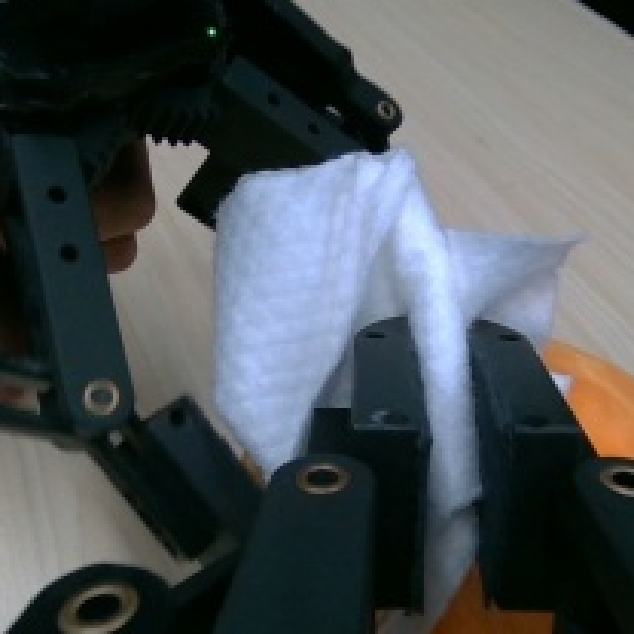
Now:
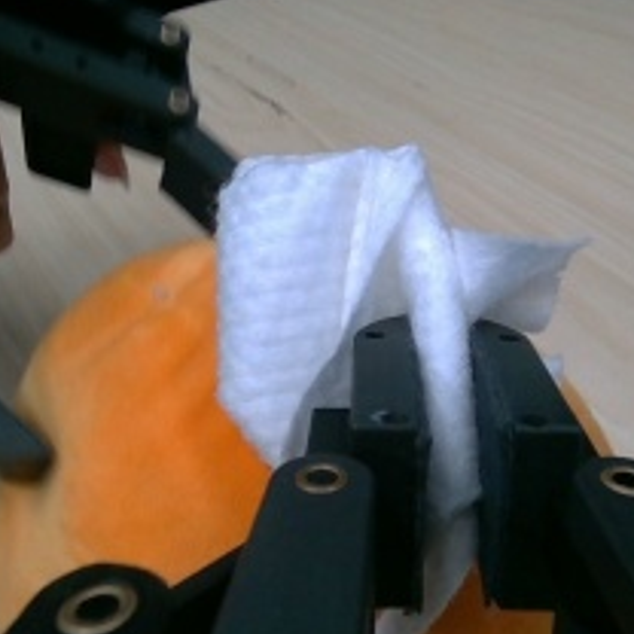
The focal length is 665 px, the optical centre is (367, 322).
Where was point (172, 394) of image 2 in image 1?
hidden
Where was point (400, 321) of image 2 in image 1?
moved
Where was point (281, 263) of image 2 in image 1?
moved
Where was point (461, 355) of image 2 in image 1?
moved
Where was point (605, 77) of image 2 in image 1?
out of view
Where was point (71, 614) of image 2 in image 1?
on the gripper
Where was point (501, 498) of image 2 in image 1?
on the gripper
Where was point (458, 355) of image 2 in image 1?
moved
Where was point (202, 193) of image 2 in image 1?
moved
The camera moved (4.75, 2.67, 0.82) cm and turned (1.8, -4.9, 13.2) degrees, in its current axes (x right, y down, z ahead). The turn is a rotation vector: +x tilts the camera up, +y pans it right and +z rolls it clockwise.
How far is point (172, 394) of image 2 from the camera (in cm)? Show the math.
Same point in image 1: hidden, so can't triangulate
Depth ≈ 10.3 cm
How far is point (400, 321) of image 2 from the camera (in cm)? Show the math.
Same point in image 1: it moved, so can't triangulate
Depth ≈ 9.9 cm
